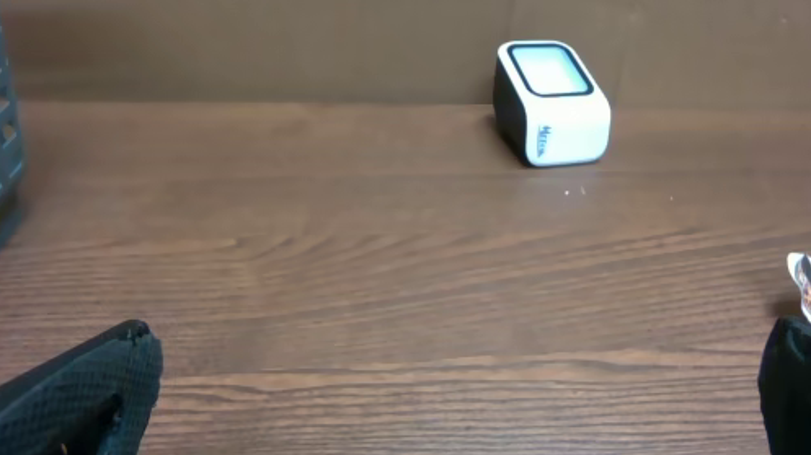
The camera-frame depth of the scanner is 19.4 inches.
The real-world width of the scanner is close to 4.6 inches.
